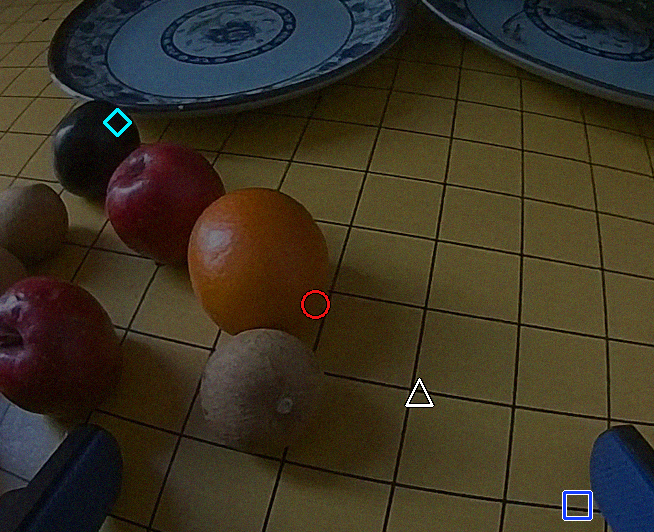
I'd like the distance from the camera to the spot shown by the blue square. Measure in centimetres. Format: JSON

{"answer_cm": 10.3}

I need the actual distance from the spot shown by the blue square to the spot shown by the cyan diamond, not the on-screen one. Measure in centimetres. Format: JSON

{"answer_cm": 15.4}

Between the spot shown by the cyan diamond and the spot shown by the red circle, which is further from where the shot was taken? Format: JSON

{"answer": "spot shown by the cyan diamond"}

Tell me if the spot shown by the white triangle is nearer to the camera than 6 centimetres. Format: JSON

{"answer": false}

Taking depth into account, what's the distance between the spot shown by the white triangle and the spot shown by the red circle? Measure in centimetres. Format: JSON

{"answer_cm": 3.0}

